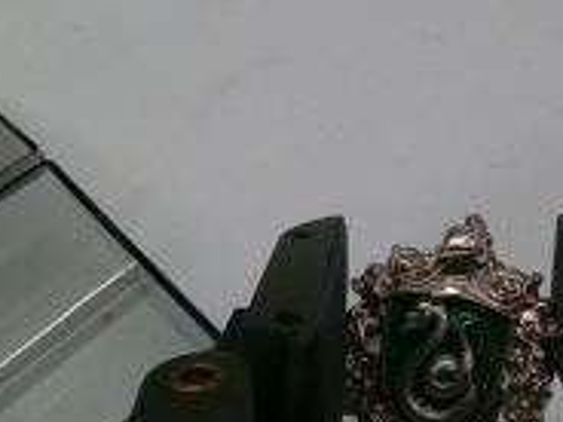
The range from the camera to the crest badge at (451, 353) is 0.085 metres.
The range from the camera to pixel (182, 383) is 0.073 metres.
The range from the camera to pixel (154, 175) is 0.230 metres.
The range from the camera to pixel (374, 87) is 0.234 metres.
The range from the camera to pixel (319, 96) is 0.236 metres.
